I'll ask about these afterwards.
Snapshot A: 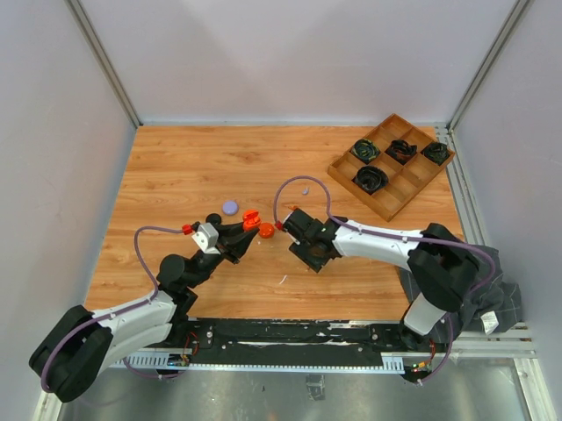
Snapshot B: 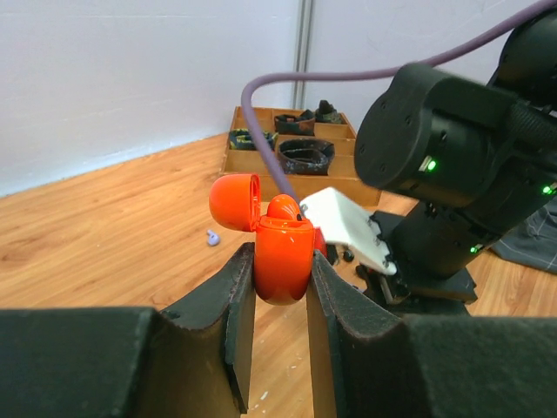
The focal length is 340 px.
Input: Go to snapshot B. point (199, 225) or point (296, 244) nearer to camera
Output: Point (296, 244).
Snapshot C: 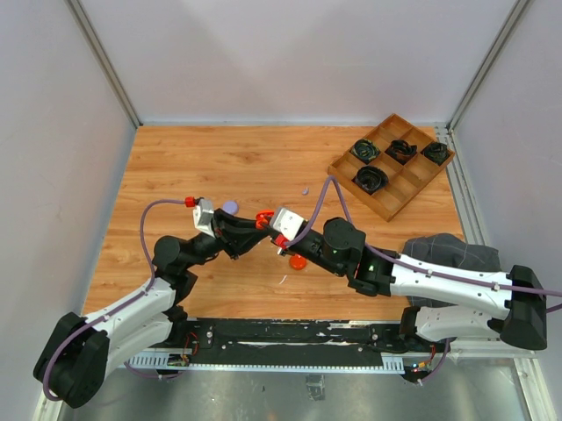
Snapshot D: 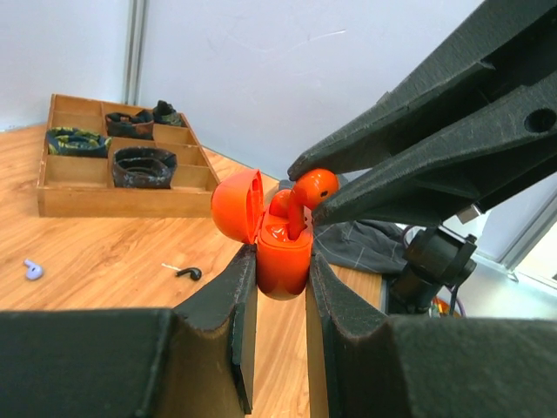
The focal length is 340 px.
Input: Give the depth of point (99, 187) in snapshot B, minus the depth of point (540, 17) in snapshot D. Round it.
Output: 44cm.
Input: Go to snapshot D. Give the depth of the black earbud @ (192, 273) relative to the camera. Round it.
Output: About 45cm.
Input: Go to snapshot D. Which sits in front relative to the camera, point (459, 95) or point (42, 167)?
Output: Point (459, 95).
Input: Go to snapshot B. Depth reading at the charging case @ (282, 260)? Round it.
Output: About 11cm.
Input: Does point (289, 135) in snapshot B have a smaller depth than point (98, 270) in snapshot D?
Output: No.
